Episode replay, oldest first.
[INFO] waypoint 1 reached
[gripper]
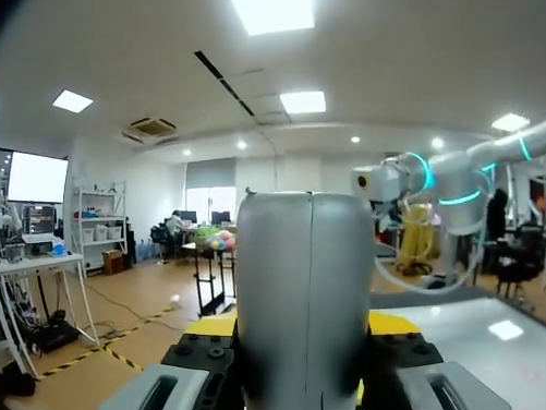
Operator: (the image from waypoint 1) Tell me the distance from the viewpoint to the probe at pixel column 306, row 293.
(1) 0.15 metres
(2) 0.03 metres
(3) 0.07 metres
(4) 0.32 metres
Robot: 3
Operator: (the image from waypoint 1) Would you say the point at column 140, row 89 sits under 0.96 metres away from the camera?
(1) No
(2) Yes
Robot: 1
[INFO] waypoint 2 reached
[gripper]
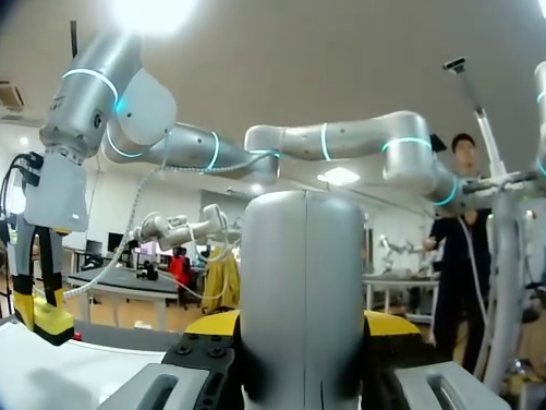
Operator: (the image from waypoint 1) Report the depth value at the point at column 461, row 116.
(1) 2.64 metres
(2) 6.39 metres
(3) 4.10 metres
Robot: 1
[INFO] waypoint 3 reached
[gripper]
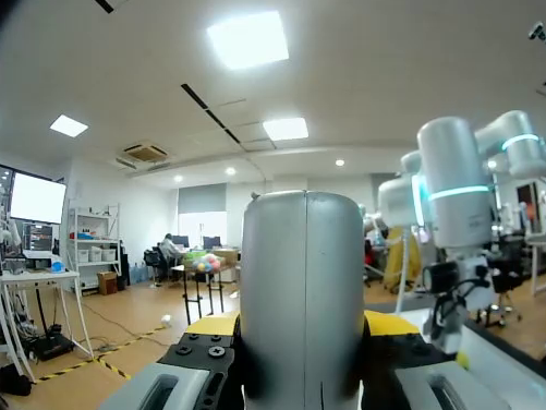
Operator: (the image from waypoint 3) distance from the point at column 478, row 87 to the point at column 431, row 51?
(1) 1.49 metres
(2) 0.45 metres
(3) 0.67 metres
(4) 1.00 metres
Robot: 4
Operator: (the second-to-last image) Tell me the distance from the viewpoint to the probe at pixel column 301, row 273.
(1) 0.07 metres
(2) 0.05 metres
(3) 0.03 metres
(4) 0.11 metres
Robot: 1
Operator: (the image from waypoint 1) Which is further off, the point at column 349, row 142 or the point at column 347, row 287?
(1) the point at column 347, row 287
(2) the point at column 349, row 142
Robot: 2
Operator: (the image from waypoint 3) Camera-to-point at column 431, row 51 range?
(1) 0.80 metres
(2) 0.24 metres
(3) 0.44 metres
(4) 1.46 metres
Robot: 4
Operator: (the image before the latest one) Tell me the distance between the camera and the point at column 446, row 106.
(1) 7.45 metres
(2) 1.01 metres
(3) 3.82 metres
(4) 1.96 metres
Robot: 4
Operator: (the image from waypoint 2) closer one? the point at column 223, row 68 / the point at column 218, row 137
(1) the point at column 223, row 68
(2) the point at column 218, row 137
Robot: 2
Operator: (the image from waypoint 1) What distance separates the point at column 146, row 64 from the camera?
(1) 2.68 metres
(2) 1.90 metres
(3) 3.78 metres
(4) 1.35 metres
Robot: 2
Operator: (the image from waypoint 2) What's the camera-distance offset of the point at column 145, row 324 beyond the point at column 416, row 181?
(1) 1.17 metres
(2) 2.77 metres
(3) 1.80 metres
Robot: 3
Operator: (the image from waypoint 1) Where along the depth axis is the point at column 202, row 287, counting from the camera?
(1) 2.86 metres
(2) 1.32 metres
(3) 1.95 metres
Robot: 1
